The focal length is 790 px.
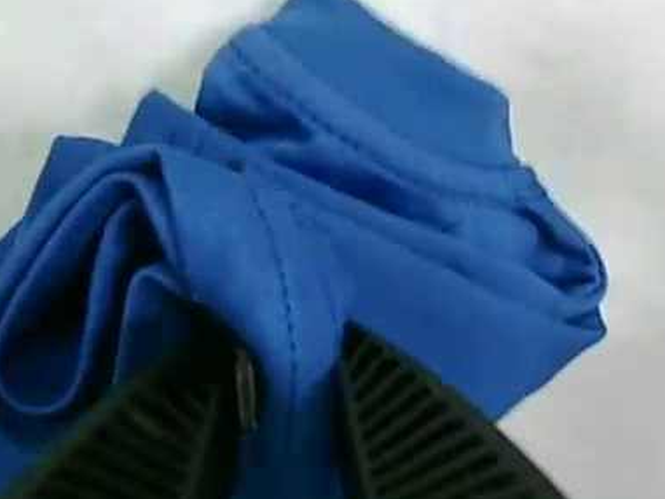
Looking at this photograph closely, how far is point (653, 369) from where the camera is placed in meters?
0.203

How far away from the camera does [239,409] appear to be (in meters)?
0.119

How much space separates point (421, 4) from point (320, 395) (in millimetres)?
99

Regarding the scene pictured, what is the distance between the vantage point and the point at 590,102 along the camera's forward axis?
0.601 ft

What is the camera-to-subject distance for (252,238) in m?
0.121

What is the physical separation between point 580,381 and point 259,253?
117 millimetres

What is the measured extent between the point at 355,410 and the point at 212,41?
10.7 cm

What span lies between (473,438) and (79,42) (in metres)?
0.134

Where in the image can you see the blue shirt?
(363, 145)

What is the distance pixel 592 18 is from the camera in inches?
6.99

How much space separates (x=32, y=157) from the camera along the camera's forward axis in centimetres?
18.9

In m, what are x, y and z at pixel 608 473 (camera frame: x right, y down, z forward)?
(0.073, 0.059, 0.212)

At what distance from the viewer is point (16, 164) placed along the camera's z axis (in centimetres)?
19.0

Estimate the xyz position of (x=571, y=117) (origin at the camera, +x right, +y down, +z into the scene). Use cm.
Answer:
(5.6, -3.1, 18.4)

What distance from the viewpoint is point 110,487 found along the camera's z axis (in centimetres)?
9.1

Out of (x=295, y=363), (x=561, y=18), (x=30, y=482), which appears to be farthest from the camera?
(x=561, y=18)

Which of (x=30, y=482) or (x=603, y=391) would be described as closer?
(x=30, y=482)

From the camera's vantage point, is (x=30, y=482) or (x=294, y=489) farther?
(x=294, y=489)
